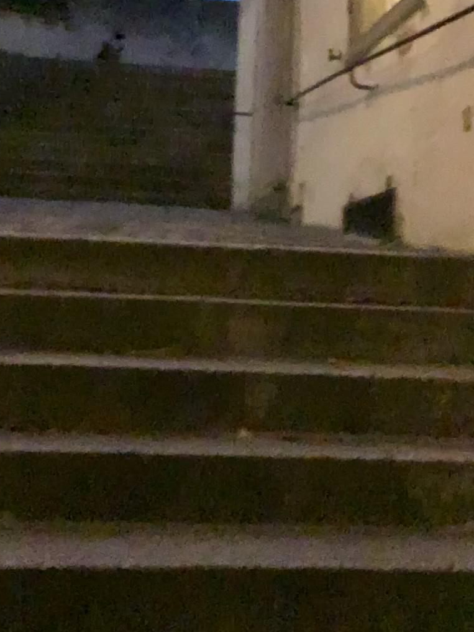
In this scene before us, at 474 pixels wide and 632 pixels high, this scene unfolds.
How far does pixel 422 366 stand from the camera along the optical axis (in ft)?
8.73

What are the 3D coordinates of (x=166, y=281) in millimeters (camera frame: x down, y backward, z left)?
(-104, -3038, 215)

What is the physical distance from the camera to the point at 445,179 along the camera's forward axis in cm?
377

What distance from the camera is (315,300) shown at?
299 centimetres

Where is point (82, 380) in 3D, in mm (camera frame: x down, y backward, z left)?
(160, -2528, 389)

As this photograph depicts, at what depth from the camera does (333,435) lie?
2.41 meters

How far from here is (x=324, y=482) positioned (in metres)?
2.28

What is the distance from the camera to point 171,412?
245cm

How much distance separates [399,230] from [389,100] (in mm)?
670

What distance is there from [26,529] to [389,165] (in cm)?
293

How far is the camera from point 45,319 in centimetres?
277

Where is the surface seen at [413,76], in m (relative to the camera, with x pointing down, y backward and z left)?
(-1.02, -4.20, -0.75)

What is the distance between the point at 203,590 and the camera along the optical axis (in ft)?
6.41

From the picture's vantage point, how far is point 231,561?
6.37 ft
